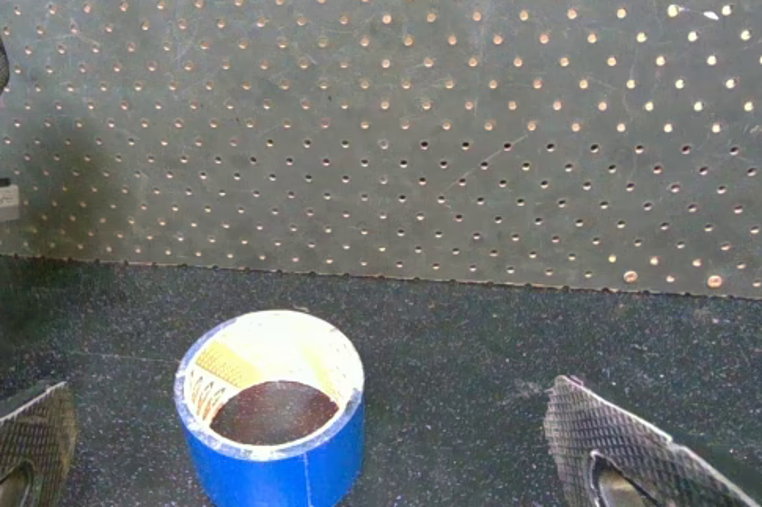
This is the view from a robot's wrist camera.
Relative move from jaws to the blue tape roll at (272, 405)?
left: 25 mm; down: 151 mm; forward: 134 mm
